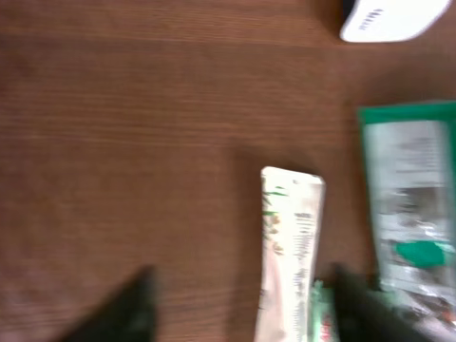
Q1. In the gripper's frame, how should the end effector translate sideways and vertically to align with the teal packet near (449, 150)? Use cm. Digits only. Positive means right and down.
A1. [+17.9, +2.9]

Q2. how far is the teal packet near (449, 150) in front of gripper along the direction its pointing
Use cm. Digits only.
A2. 17.8

